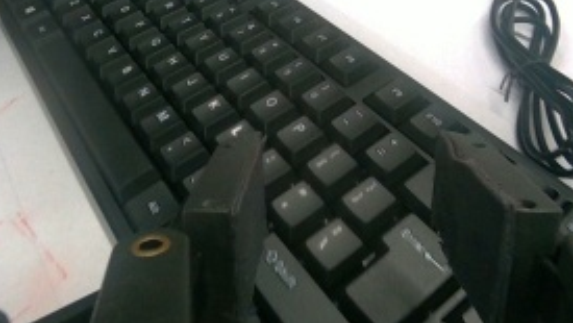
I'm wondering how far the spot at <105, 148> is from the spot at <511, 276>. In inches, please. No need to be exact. about 6in
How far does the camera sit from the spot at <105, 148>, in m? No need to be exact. about 0.18m
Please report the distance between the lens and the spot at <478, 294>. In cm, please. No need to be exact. about 8cm
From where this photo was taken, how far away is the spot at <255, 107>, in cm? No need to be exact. about 18cm
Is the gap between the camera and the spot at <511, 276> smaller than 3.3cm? no
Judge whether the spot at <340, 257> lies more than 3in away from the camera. yes
